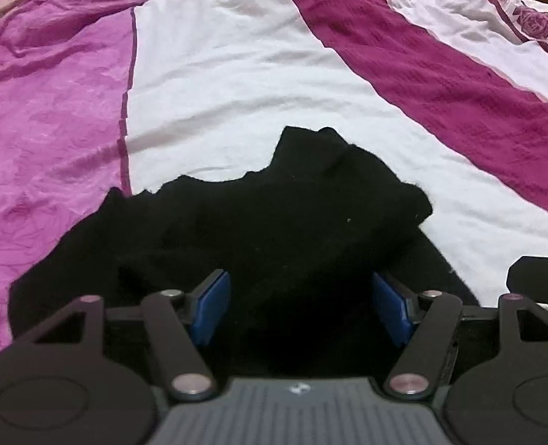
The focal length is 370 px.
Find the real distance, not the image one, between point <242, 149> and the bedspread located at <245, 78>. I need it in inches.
6.3 in

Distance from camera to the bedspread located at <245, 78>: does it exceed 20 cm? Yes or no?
yes

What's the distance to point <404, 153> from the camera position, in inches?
12.5 in

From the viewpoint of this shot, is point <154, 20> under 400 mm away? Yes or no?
no

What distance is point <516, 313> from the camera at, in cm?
7.8 cm

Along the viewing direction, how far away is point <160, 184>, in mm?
327 mm

